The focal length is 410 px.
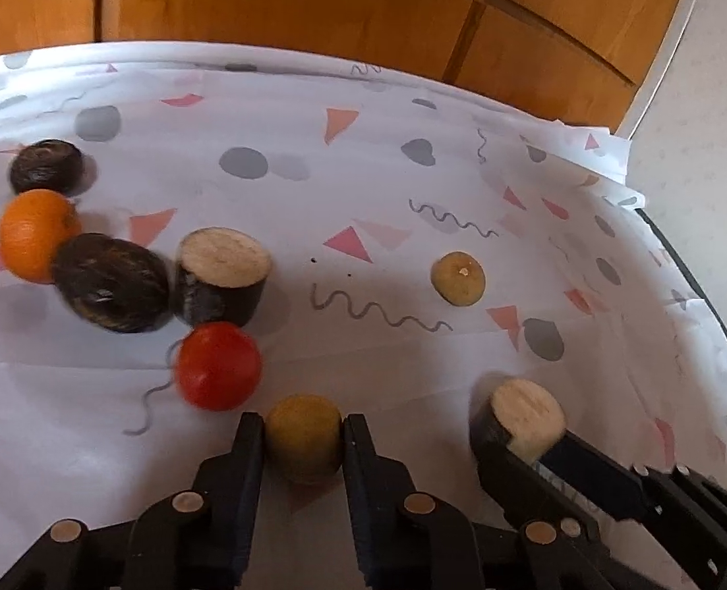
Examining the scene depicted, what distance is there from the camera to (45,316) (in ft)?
0.394

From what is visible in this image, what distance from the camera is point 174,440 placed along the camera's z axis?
11.3cm

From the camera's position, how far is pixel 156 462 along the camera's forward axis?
0.345ft

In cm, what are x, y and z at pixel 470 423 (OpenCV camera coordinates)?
(4.6, 5.3, 16.0)

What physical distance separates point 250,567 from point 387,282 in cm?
14.4

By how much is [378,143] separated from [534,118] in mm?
317

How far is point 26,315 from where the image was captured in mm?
116

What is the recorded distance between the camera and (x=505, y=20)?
392 mm

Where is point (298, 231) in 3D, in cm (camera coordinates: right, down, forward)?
(-3.3, -3.3, 20.8)

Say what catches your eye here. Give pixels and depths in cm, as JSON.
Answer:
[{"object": "yellow-green round fruit", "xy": [304, 438], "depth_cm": 10.6}, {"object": "dark oval fruit", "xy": [108, 282], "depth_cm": 11.3}, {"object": "red tomato", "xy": [218, 365], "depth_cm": 11.8}]

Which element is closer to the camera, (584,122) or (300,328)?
(300,328)

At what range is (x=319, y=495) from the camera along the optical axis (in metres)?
0.119

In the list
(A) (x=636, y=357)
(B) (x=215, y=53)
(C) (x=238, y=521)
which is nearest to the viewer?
(C) (x=238, y=521)

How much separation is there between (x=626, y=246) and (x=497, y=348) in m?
0.306

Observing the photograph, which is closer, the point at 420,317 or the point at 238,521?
the point at 238,521

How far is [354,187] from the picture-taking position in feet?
0.835

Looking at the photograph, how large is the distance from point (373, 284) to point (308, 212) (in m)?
0.059

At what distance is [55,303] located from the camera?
4.95 inches
